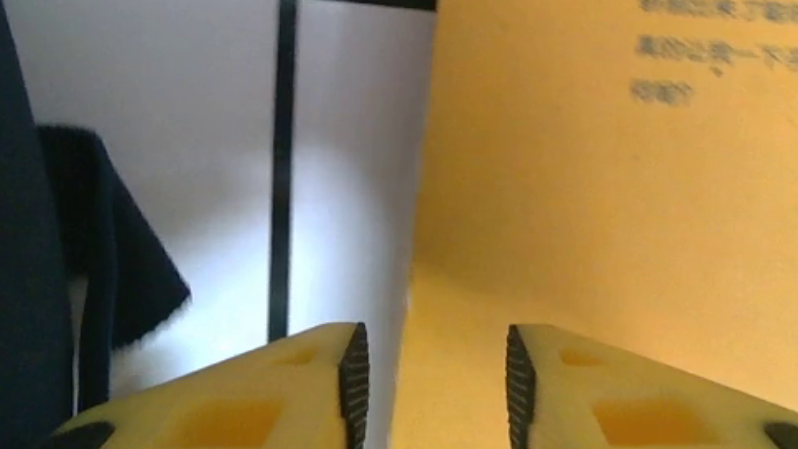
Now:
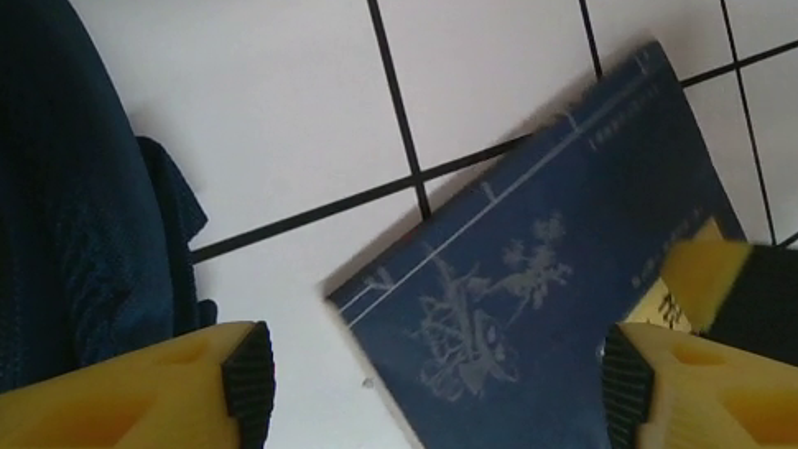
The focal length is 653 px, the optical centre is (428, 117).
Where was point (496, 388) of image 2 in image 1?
out of view
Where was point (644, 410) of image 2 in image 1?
on the gripper
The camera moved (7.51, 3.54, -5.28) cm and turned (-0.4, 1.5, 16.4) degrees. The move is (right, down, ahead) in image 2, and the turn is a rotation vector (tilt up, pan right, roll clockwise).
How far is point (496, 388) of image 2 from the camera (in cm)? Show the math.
In image 1: out of view, so can't triangulate
Depth by eye ≈ 23.0 cm
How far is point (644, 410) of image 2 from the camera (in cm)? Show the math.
In image 1: it moves with the camera, so can't triangulate
Depth by eye ≈ 7.9 cm
